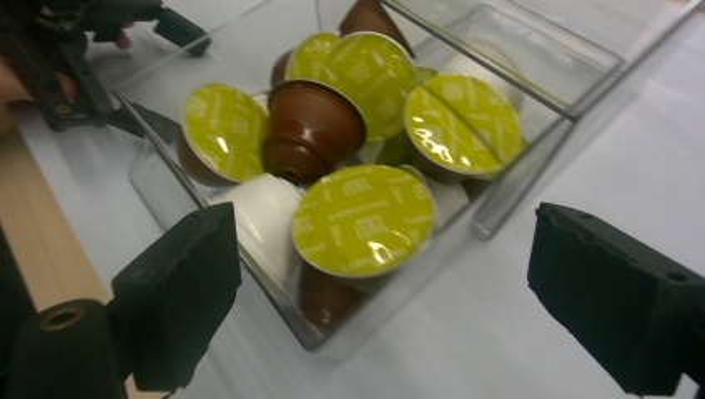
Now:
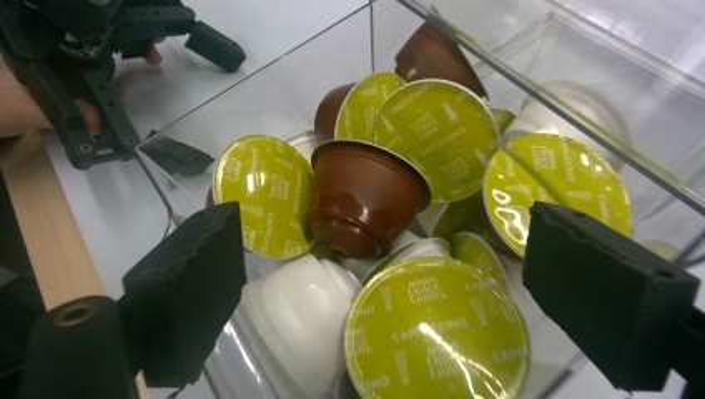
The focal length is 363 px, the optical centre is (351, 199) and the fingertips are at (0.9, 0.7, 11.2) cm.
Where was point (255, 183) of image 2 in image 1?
[218, 120]
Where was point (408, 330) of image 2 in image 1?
[342, 212]
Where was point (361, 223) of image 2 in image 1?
[308, 143]
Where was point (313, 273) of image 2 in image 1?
[267, 184]
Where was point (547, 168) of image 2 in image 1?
[455, 98]
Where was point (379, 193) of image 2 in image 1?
[321, 119]
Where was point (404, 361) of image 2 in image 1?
[338, 231]
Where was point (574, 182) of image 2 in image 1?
[476, 108]
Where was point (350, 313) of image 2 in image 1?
[297, 208]
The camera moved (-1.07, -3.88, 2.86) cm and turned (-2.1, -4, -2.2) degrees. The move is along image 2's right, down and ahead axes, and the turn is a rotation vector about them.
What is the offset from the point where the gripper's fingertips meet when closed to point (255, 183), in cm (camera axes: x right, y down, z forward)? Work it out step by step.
Same point in image 1: (218, 120)
Lens distortion: small
With the camera's turn undone = (218, 120) rotated by (2.1, 4, 2.2) degrees = (248, 103)
Shift in y = 103 - 183 = -80 px
Pixels from centre = 103 - 199 = -96 px
Depth = (focal length * move down - pixels from centre * move ahead) / shift = (363 * (-3.88) - (-96) * 2.86) / (-80) = (-1408.44 - (-274.56)) / (-80) = -1133.88 / (-80) = 14.2 cm
Right of the camera = (x - centre x) * depth / focal length = (255 - 351) * 14.2 / 363 = -3.8 cm
Down from the camera = (y - centre y) * depth / focal length = (183 - 199) * 14.2 / 363 = -0.6 cm
From the fingertips = (right, down, depth) - fingertips = (-3.8, -0.6, 14.2) - (0.9, 0.7, 11.2) = (-4.7, -1.3, 3.0) cm
Between the fingers? no
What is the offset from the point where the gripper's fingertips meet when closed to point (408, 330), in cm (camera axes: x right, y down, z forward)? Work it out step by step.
Same point in image 1: (342, 212)
Lens distortion: small
With the camera's turn undone = (342, 212) rotated by (2.1, 4, 2.2) degrees = (367, 199)
Shift in y = 199 - 330 = -131 px
Pixels from centre = 199 - 199 = 0 px
Depth = (focal length * move down - pixels from centre * move ahead) / shift = (363 * (-3.88) - 0 * 2.86) / (-131) = (-1408.44 - 0) / (-131) = -1408.44 / (-131) = 10.8 cm
Right of the camera = (x - centre x) * depth / focal length = (408 - 351) * 10.8 / 363 = 1.7 cm
Down from the camera = (y - centre y) * depth / focal length = (330 - 199) * 10.8 / 363 = 3.9 cm
From the fingertips = (right, down, depth) - fingertips = (1.7, 3.9, 10.8) - (0.9, 0.7, 11.2) = (0.8, 3.2, -0.4) cm
Between the fingers? no
